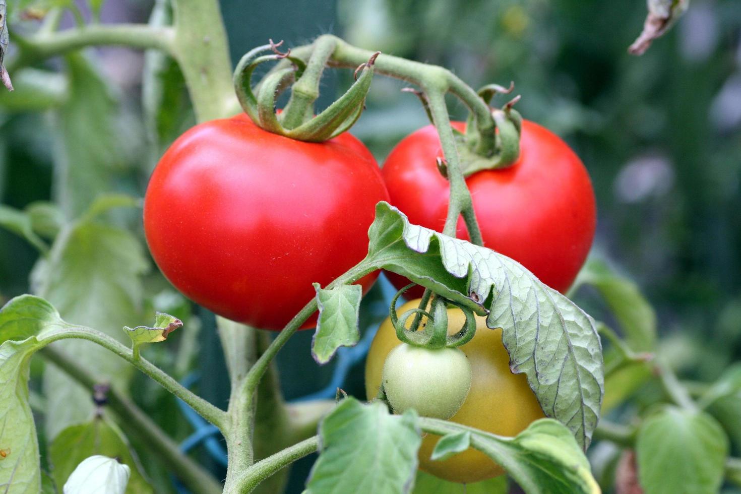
In reality, the green tomato at (427, 380) is 2 centimeters wide.
To fit around the red tomato at (259, 217), the fingers should spread 7 centimeters.
Of the two objects, the tomato leaf at (507, 308) and the unripe yellow tomato at (482, 400), the larger is the tomato leaf.
